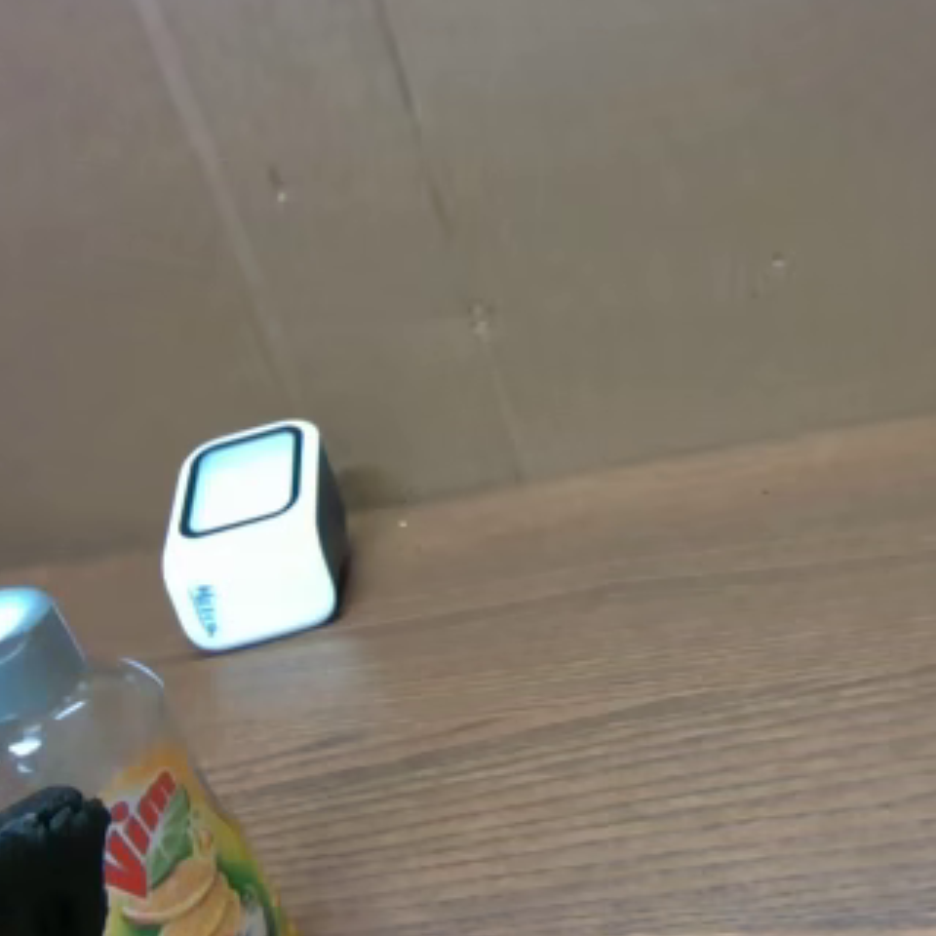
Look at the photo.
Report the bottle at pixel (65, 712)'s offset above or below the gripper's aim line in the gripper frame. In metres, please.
You'd move 0.089 m down.
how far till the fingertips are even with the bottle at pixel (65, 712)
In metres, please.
Approximately 0.135 m.
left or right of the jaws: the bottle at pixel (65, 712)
For the bottle at pixel (65, 712), it's left.
